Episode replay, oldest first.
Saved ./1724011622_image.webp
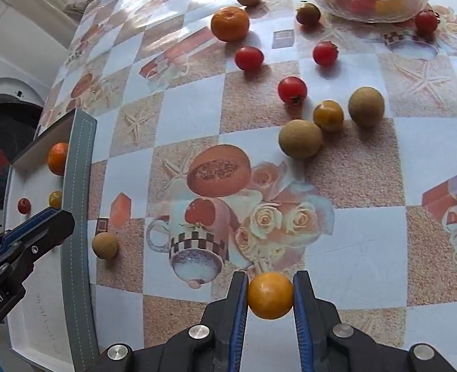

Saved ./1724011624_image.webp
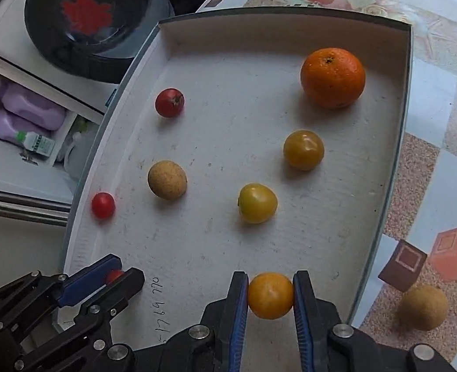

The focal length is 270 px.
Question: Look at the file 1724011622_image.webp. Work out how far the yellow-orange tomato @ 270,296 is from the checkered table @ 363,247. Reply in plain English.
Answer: roughly 0.082 meters

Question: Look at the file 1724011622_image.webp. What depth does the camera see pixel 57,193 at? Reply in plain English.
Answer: Roughly 0.267 meters.

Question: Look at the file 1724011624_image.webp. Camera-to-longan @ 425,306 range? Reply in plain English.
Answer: I'd say 0.092 meters.

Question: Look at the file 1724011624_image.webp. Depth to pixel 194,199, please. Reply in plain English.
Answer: That's 0.179 meters.

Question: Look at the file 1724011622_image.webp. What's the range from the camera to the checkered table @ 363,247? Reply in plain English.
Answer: 0.146 meters or so.

